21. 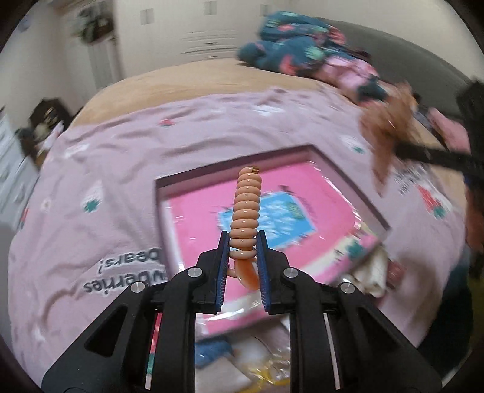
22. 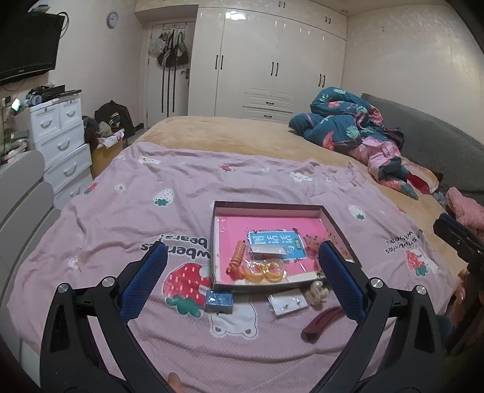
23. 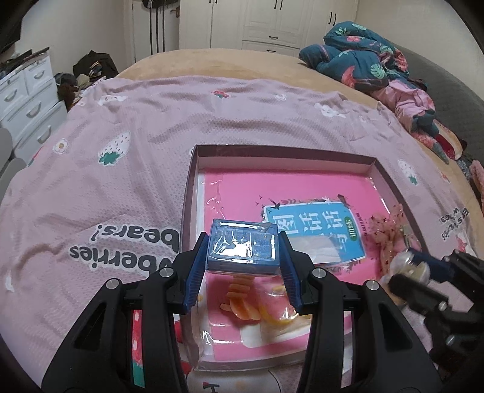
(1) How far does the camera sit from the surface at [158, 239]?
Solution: about 17 cm
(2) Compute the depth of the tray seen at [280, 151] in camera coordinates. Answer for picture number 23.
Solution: about 24 cm
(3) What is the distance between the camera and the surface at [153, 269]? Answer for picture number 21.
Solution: about 20 cm
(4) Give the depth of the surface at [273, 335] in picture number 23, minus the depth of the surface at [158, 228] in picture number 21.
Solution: -9 cm
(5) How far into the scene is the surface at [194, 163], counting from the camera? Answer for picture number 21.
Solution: about 33 cm
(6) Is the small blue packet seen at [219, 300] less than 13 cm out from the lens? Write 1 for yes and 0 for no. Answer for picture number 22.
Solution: 0
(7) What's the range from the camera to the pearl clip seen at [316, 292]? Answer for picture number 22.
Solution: about 27 cm
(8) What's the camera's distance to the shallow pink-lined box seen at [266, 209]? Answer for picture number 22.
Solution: about 48 cm
